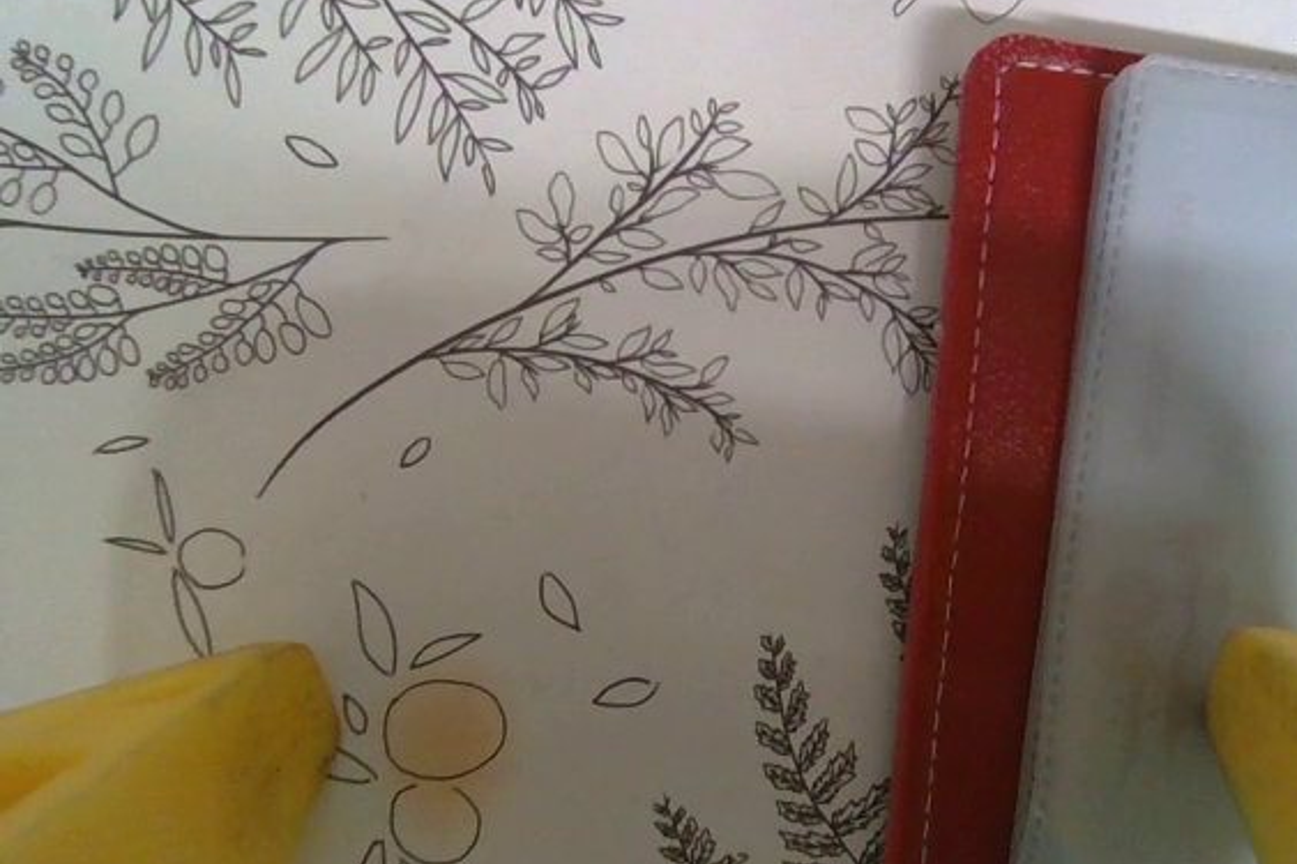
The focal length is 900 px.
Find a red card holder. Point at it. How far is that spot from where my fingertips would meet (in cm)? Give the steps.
Where the fingertips would meet: at (762, 677), depth ~ 9.4 cm
Red card holder: at (1030, 88), depth ~ 9.4 cm
Forward = object depth - fingertip depth = 9.4 - 9.4 = 0.0 cm
Right of the fingertips ~ 2.8 cm
Down from the fingertips ~ -6.2 cm
Total distance = sqrt(forward**2 + right**2 + down**2) = sqrt(0.0**2 + 2.8**2 + (-6.2)**2) = 6.8 cm
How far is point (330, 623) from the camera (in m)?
0.095
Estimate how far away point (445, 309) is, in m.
0.096
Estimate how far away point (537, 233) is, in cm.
9.7
